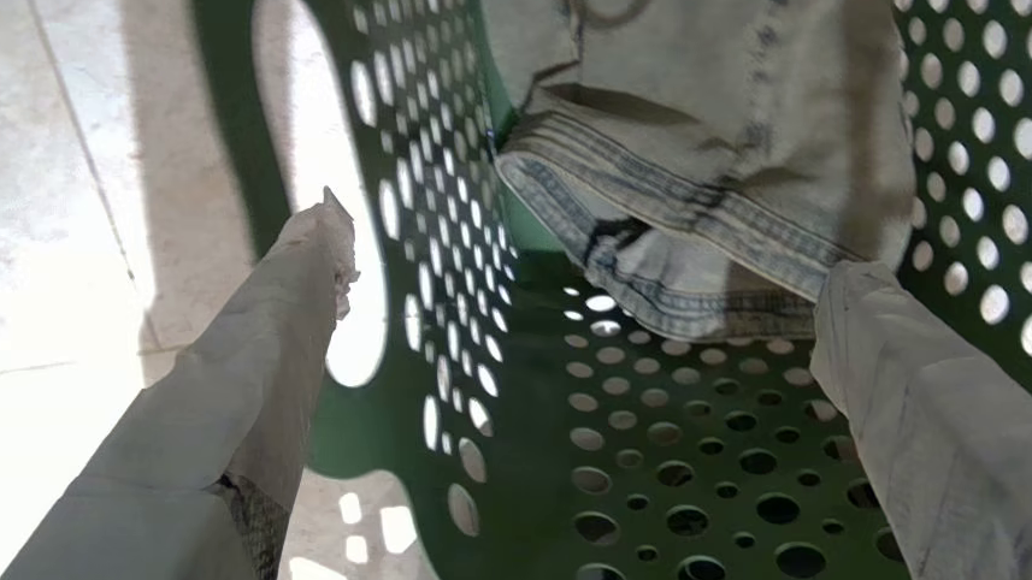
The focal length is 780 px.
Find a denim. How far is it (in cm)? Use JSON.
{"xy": [707, 155], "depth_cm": 40.3}
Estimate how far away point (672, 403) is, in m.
0.408
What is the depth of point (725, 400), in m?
0.402
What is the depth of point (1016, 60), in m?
0.317
